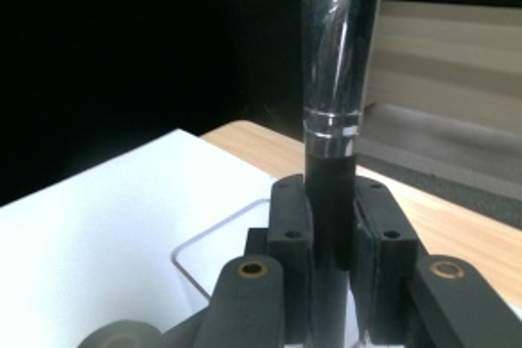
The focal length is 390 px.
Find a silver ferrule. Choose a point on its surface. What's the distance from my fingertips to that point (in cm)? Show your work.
Where the fingertips would meet: at (322, 206), depth ≈ 11.2 cm
Silver ferrule: at (327, 87), depth ≈ 6.9 cm
Ahead = object depth − fingertip depth = 6.9 − 11.2 = -4.3 cm
Right of the fingertips ≈ -0.3 cm
Down from the fingertips ≈ -2.4 cm
Total distance = √(ahead² + right² + down²) = √((-4.3)² + (-0.3)² + (-2.4)²) = 4.9 cm
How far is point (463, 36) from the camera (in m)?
1.205
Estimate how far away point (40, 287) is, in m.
0.308
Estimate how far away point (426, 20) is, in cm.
126.1
